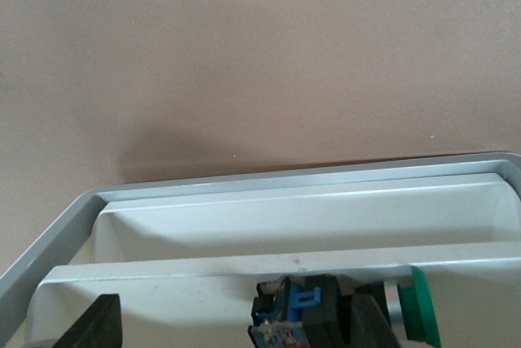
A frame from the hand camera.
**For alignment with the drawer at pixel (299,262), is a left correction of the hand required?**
no

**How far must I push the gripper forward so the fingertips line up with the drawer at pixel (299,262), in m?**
roughly 0.016 metres

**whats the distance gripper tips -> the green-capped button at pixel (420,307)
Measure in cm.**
roughly 7.4 centimetres

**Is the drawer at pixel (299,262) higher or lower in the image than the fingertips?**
higher

